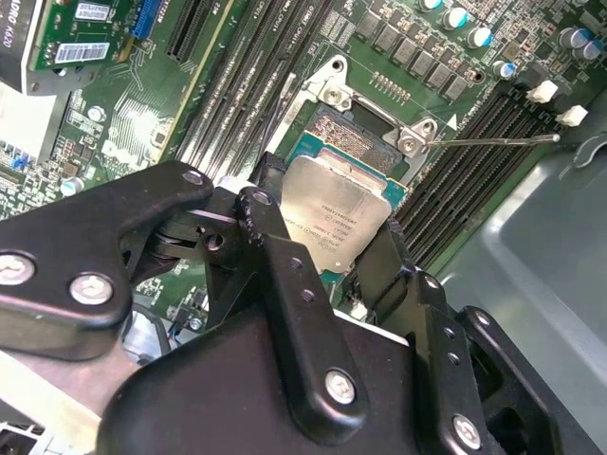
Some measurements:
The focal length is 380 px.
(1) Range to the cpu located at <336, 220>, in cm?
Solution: 14.6 centimeters
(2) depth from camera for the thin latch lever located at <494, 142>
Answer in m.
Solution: 0.195 meters
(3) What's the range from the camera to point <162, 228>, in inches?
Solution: 3.9 inches
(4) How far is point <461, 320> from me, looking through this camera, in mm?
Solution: 115 millimeters
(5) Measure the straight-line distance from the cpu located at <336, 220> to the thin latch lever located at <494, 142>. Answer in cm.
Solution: 10.8 centimeters
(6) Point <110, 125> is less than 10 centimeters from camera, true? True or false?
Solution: false
